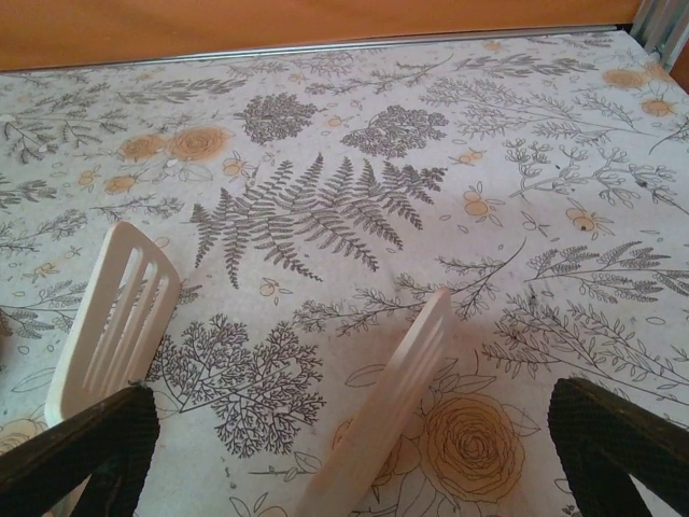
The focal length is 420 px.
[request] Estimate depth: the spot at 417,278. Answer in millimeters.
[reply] About 210 mm
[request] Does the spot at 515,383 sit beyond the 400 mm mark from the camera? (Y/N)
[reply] N
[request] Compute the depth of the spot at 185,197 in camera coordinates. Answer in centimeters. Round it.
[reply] About 26 cm
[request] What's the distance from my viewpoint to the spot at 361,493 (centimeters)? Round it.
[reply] About 15 cm
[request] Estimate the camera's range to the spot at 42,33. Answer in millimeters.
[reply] About 391 mm
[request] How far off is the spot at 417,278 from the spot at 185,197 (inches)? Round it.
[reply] About 6 in
